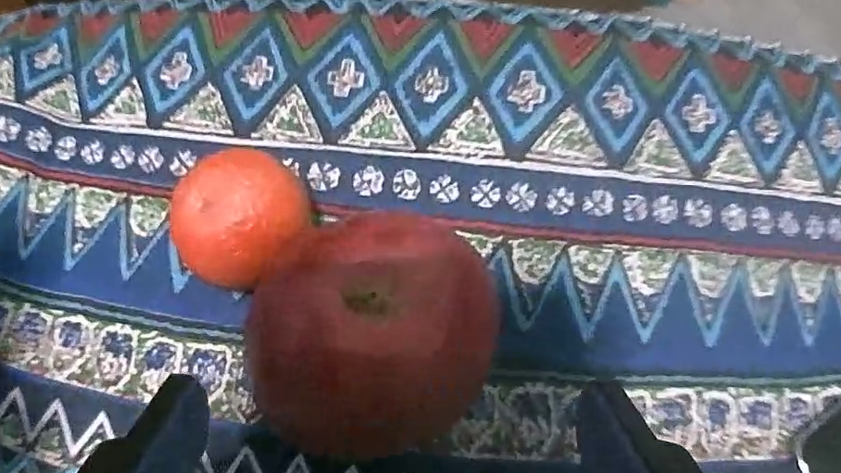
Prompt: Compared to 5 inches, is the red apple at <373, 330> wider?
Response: no

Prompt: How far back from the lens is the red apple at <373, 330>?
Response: Roughly 0.133 metres from the viewpoint.

